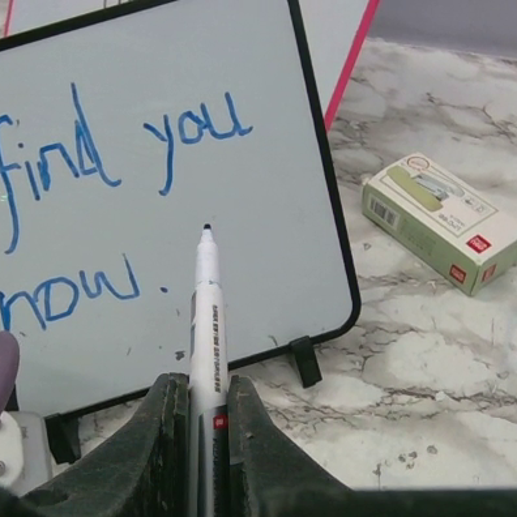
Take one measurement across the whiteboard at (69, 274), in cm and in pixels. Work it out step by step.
Actual span ≈ 20.8 cm
Opposite edges: (3, 40), (107, 404)
Span in pixels = √((107 - 3)² + (404 - 40)²) = 379 px
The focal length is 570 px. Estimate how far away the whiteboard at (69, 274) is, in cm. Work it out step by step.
Distance from the camera = focal length × actual span / span in pixels = 570 × 20.8 / 379 = 31.3 cm
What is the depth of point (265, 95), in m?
0.305
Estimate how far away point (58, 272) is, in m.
0.321
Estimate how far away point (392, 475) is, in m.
0.333
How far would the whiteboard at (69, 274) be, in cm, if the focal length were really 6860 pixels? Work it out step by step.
Distance from the camera = focal length × actual span / span in pixels = 6860 × 20.8 / 379 = 376.5 cm
